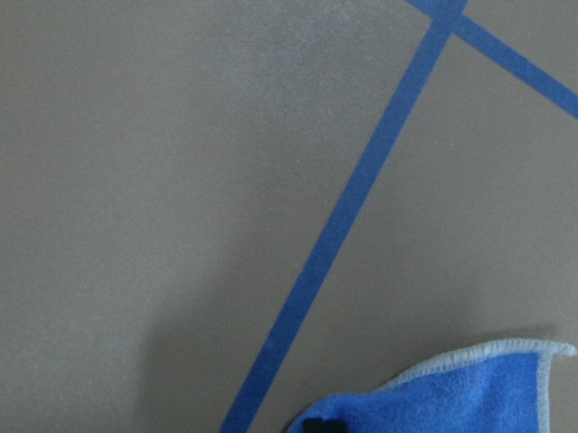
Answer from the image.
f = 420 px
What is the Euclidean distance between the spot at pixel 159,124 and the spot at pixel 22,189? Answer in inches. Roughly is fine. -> 2 in
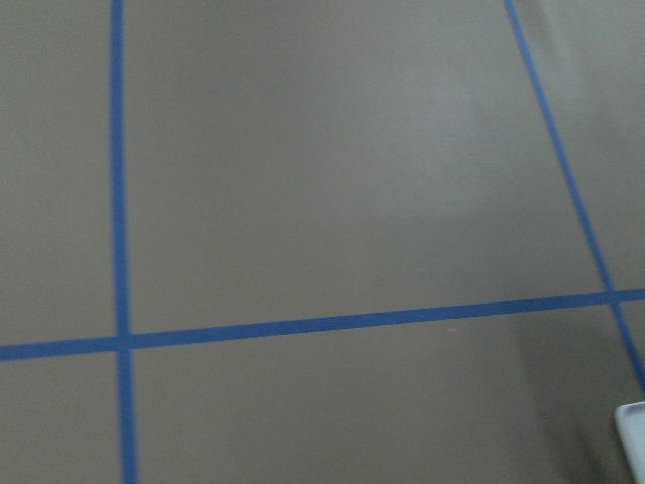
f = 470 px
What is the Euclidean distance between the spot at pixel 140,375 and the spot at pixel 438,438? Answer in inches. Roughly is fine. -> 8 in
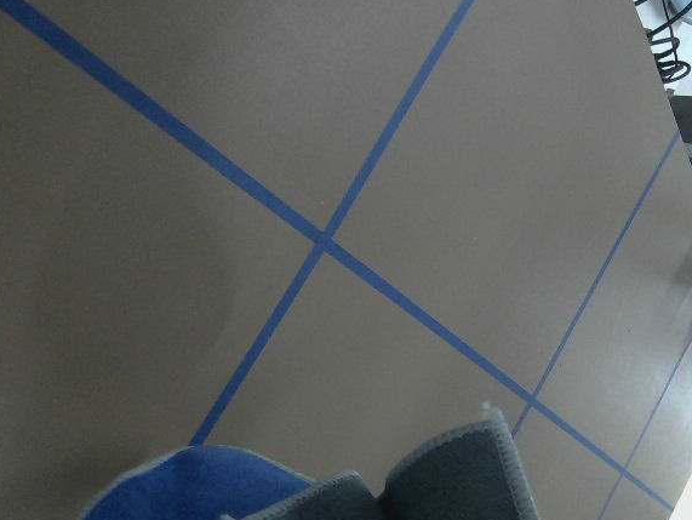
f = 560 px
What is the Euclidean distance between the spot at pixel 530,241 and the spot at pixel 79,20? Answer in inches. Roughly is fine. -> 18 in
